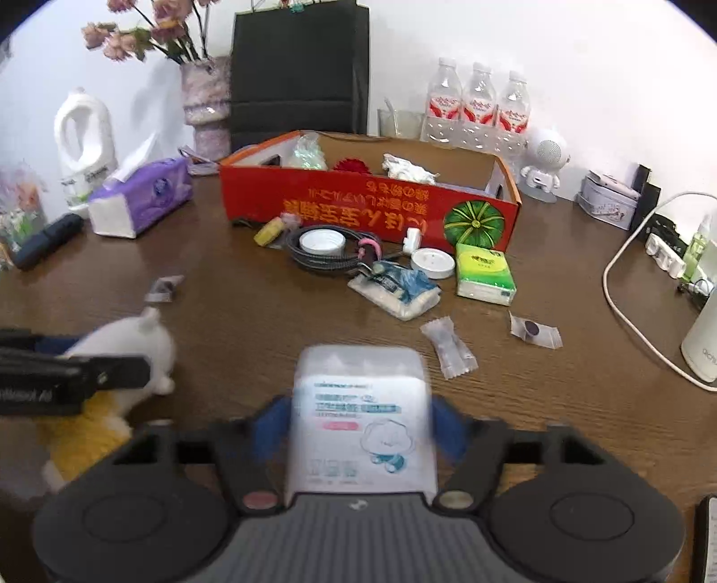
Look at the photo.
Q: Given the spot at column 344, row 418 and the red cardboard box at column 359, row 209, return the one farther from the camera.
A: red cardboard box at column 359, row 209
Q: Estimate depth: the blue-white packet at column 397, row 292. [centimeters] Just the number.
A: 25.7
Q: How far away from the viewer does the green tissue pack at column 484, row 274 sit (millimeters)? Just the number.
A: 266
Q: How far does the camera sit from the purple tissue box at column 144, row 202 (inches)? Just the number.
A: 13.2
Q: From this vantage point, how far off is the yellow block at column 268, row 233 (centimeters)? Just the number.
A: 31.6
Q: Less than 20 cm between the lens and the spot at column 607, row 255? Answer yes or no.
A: no
